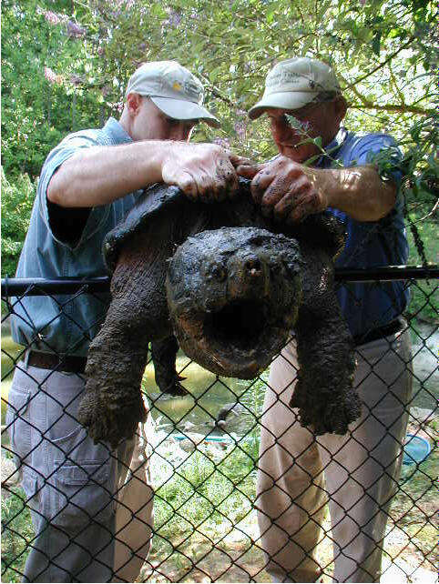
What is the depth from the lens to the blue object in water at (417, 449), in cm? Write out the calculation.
Edge pixels: (410, 433), (410, 465)
True span across the view ≈ 23.1 cm
Span in pixels = 465 - 433 = 32 px
Focal length ≈ 530 px
Depth = focal length * true span / span in pixels = 530 * 23.1 / 32 = 382.6 cm
